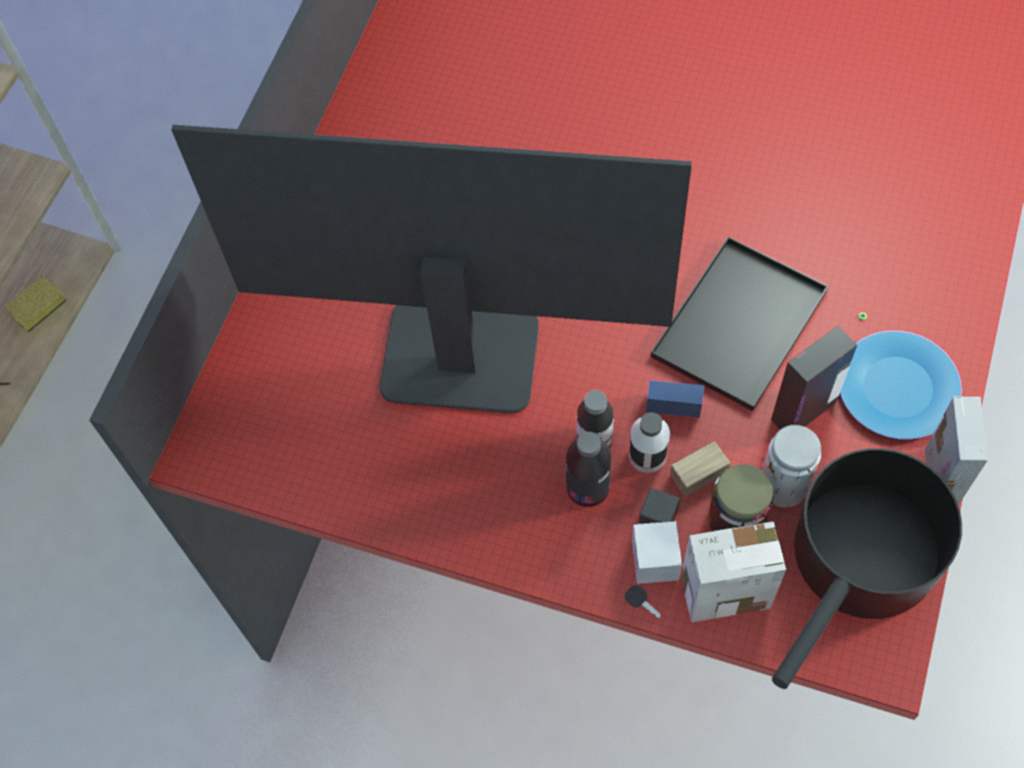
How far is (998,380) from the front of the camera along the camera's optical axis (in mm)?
3022

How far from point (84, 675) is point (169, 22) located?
167.6 centimetres

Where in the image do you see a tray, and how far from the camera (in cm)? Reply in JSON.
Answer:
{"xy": [739, 323], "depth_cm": 206.7}

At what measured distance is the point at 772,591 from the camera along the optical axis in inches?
71.08

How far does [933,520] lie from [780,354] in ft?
1.060

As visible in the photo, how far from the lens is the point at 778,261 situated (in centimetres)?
209.6

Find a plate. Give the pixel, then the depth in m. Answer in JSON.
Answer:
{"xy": [900, 384], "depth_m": 2.011}

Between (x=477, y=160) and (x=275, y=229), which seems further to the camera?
(x=275, y=229)

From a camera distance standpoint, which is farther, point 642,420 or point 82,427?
point 82,427

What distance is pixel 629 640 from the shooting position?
2.797 m

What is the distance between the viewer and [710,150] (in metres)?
2.212

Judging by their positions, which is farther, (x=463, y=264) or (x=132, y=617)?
(x=132, y=617)

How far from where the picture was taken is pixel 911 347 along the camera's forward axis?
2030 mm

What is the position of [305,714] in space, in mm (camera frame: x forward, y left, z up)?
(2756, 404, -647)

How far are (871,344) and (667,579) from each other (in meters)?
0.467

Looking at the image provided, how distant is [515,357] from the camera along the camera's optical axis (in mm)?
2049

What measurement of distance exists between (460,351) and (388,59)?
60.8cm

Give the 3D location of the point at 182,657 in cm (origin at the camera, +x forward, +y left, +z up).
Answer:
(281.7, 65.9, -54.7)

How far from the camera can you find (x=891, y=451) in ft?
6.054
